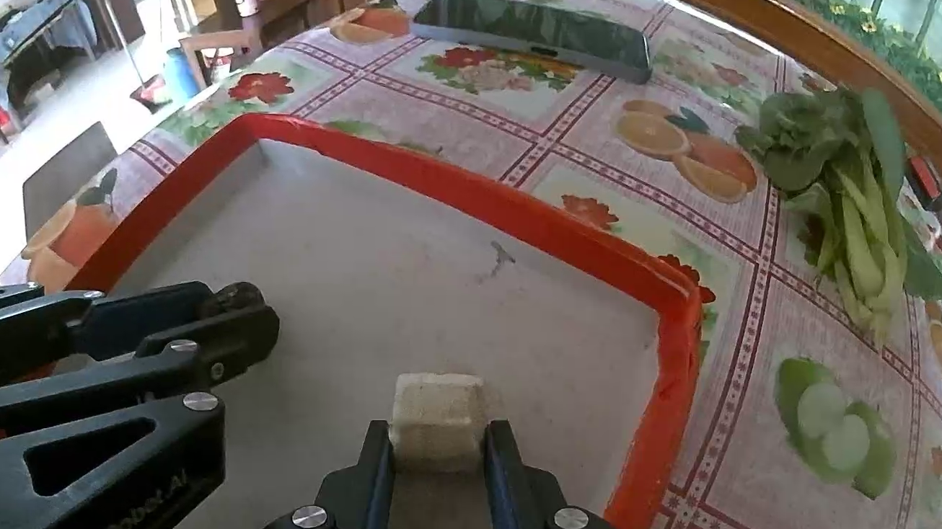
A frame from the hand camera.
Operator: How wide must the gripper open to fit around the pale beige cube-shaped chunk @ (438, 411), in meters?
Robot: 0.024m
Operator: Estimate depth: the pale beige cube-shaped chunk @ (438, 411). I need it in meters.
Robot: 0.112m
